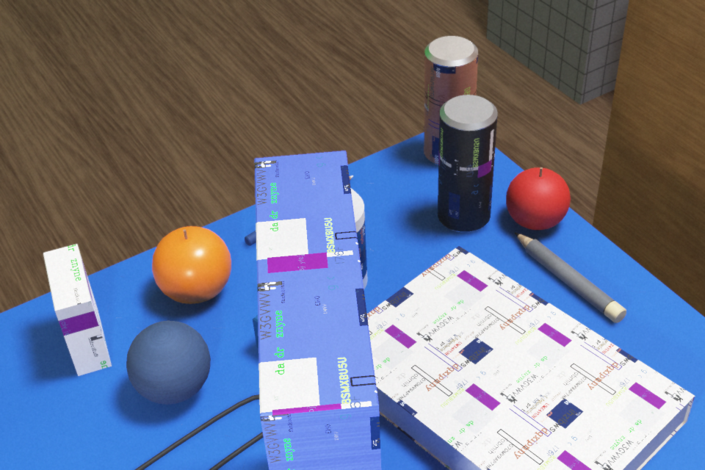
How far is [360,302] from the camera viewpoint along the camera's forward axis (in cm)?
52.5

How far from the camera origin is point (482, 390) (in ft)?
2.666

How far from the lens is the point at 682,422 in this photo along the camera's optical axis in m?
0.822

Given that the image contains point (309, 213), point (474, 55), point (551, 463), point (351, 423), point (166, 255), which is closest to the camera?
point (351, 423)

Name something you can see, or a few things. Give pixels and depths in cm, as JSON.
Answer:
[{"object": "ball", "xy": [168, 362], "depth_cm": 81.3}]

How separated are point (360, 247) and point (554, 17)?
1.607 m

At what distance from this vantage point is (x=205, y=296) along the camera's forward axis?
0.917 m

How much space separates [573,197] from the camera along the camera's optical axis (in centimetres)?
216.3

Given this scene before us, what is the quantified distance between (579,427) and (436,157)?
37.7 centimetres

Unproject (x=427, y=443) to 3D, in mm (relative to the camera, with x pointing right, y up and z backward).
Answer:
(60, -167, -807)

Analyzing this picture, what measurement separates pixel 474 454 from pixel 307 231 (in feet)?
0.947

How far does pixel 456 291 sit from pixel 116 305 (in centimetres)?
31.9

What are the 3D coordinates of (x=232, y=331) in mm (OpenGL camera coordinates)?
(-109, -88, -917)

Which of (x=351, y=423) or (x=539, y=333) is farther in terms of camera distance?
(x=539, y=333)

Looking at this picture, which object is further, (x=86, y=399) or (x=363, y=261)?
(x=363, y=261)

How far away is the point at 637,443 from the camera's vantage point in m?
0.769

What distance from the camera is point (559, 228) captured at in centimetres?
99.8

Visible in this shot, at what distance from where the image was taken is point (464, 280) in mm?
903
